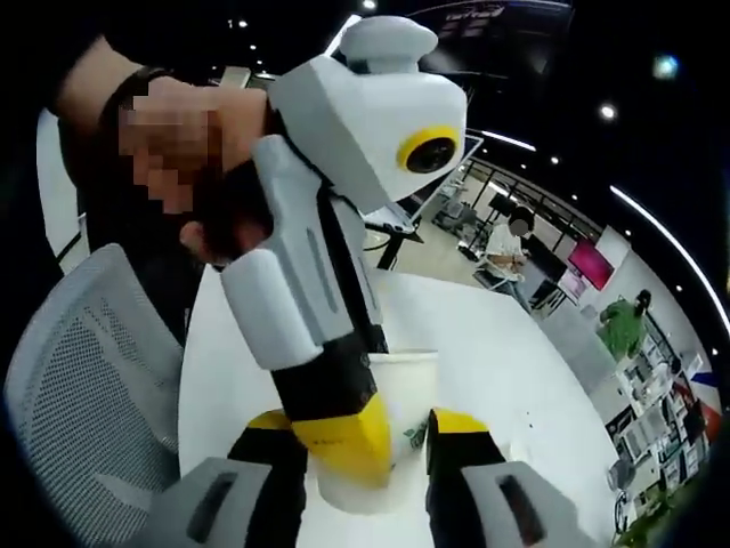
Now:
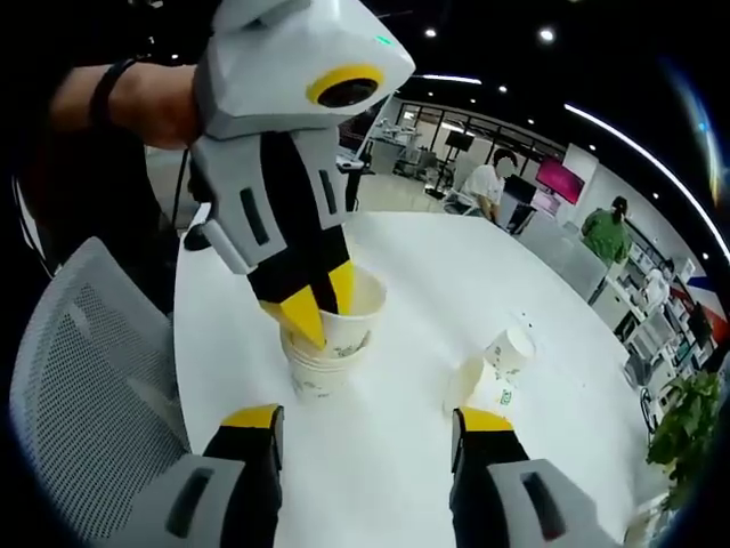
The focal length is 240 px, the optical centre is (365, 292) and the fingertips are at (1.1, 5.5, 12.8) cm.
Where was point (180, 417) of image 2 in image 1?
[175, 451]
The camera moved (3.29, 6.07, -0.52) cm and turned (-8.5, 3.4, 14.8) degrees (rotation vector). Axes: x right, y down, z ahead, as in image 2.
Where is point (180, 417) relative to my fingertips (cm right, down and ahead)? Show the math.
Same point in image 1: (175, 451)
Lens distortion: too large to triangulate
Estimated depth ~ 17.8 cm
Right of the camera ~ -20.4 cm
Down from the camera ~ 13.7 cm
Offset = (right, down, depth) - fingertips = (-20.4, 13.7, 17.8) - (1.1, 5.5, 12.8) = (-21.5, 8.2, 5.0) cm
If I closed now, would that point be between the fingertips? no
